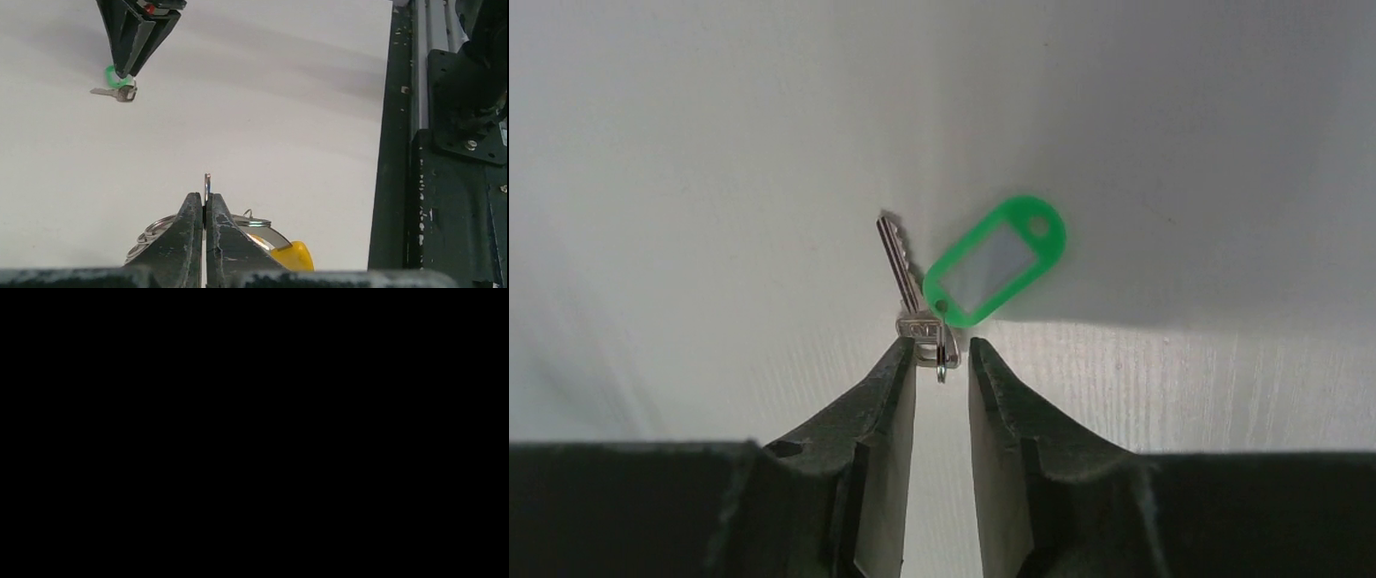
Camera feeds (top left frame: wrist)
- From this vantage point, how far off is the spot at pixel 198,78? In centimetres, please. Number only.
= 46.0
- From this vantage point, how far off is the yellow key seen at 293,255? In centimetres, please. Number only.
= 17.5
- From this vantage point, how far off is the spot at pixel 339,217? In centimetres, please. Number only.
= 34.5
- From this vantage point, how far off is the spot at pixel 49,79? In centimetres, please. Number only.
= 42.6
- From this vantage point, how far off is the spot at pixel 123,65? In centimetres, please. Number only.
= 39.6
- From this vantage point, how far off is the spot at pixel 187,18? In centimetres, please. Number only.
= 55.4
